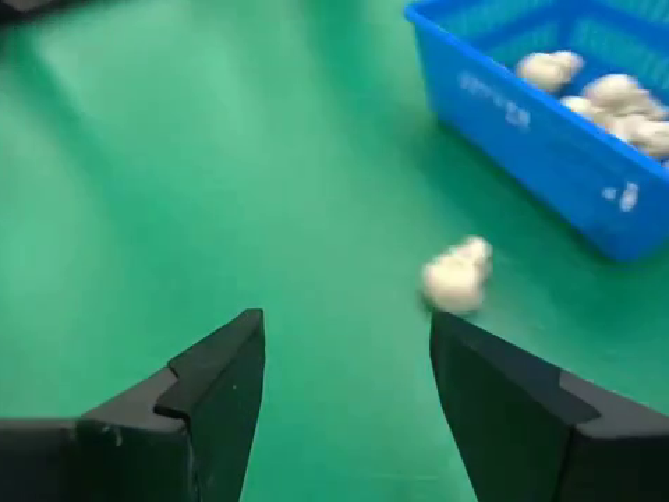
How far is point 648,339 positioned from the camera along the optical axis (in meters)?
0.170

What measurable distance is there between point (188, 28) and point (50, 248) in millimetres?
258

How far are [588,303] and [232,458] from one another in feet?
0.521

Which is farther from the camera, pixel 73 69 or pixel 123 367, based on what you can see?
pixel 73 69

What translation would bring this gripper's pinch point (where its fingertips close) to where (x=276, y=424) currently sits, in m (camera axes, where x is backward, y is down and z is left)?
(-0.063, 0.048, 0.026)

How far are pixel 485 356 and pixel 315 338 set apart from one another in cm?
11.8

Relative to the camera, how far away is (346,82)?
30.6 centimetres

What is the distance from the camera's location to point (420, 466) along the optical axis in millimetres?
156

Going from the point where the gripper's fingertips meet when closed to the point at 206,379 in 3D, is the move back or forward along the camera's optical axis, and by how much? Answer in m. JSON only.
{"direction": "back", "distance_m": 0.042}

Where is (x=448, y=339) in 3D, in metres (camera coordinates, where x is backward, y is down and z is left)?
(-0.096, 0.019, -0.024)

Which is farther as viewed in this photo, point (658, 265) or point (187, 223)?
point (187, 223)

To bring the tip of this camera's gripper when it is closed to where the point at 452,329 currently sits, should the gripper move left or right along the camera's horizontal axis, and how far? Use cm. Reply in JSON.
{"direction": "right", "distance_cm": 2.1}

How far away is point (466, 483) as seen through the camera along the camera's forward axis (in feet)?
0.493

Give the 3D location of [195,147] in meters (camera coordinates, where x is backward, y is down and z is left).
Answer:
(-0.293, -0.069, 0.092)

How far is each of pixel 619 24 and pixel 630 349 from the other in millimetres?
168

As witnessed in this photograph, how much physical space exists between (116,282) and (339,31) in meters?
0.253

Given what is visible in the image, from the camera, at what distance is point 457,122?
0.798ft

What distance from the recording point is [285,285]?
213 mm

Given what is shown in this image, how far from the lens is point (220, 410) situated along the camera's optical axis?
7.0cm

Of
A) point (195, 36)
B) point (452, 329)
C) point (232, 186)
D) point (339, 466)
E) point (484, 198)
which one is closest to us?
point (452, 329)

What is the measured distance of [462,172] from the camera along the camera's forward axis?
23.8 cm

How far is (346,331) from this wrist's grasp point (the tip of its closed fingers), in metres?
0.085

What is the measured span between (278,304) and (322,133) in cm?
12.2

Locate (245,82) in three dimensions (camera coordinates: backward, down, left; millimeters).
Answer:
(-330, -125, 66)

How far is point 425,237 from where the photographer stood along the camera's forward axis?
0.216 m

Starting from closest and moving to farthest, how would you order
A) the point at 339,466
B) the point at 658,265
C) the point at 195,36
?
the point at 339,466, the point at 658,265, the point at 195,36

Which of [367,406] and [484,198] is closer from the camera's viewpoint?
[367,406]
